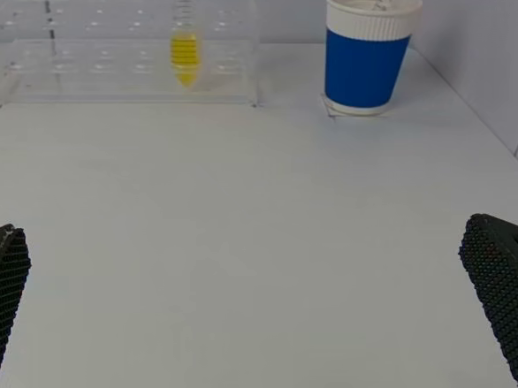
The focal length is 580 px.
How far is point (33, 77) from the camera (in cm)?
52.5
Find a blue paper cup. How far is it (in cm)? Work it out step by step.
Pixel: (367, 32)
Opposite edges: (325, 49), (404, 52)
Size in the image = sqrt((404 - 325)^2 + (52 - 49)^2) = 79 px
Real size ≈ 6.3 cm
Distance from the camera = focal length * real size / size in the image = 580 * 6.3 / 79 = 46.3 cm
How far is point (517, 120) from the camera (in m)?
0.448
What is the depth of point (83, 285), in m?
0.326
